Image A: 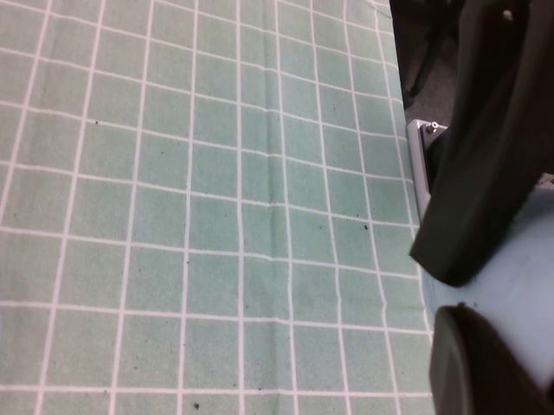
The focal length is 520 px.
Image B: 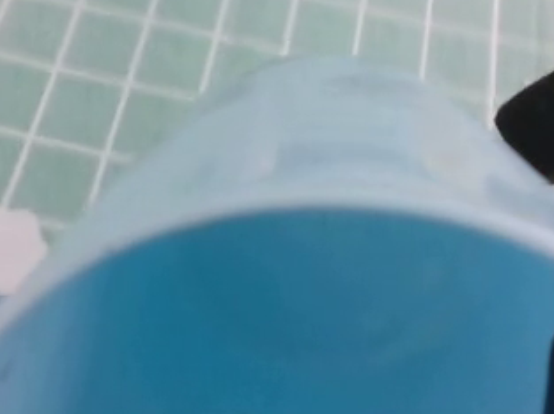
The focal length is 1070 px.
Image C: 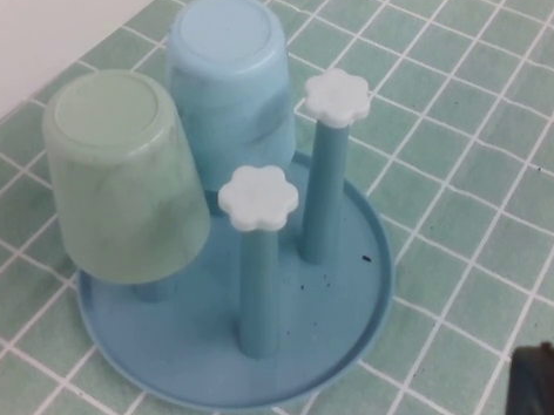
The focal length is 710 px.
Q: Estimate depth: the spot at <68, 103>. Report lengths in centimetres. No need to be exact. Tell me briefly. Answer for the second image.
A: Around 55 centimetres.
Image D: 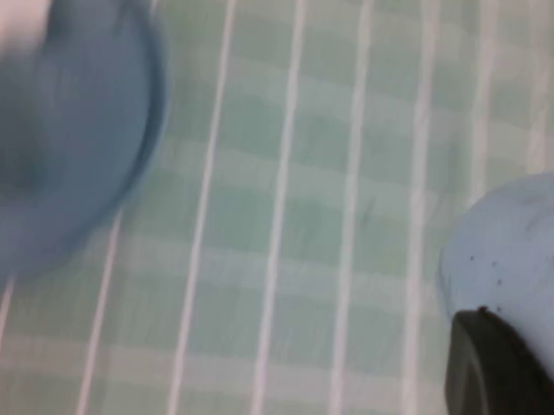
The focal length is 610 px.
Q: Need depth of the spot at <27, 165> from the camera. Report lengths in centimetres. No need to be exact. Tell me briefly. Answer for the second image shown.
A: About 53 centimetres from the camera.
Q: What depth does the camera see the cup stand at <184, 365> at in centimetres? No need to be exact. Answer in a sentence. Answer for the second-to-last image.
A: Its depth is about 39 centimetres.
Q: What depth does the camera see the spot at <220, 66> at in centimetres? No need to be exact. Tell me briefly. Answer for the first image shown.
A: 46 centimetres or so.
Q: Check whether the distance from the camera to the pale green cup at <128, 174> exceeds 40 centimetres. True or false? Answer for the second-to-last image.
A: False.
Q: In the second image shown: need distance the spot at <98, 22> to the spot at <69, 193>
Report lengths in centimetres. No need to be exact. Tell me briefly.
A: roughly 12 centimetres
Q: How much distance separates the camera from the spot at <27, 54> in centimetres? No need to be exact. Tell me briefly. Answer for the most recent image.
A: Roughly 29 centimetres.
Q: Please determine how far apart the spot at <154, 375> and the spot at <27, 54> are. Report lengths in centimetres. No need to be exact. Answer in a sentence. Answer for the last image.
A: That's roughly 16 centimetres.
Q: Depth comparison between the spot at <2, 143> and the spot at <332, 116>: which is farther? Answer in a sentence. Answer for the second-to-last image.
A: The spot at <2, 143> is farther.
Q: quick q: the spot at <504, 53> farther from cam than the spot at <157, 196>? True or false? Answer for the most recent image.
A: True.
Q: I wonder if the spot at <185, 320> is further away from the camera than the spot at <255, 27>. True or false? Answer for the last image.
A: False.
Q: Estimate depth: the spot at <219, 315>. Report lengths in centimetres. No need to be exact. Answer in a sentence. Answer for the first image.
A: It's about 35 centimetres away.
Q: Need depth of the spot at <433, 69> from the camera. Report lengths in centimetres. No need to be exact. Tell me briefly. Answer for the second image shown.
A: Somewhere near 61 centimetres.
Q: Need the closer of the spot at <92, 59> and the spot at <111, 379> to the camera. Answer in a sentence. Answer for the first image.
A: It looks like the spot at <111, 379> is nearer.
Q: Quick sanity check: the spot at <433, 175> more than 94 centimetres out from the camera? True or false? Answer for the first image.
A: False.
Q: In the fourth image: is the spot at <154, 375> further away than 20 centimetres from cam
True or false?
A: True.
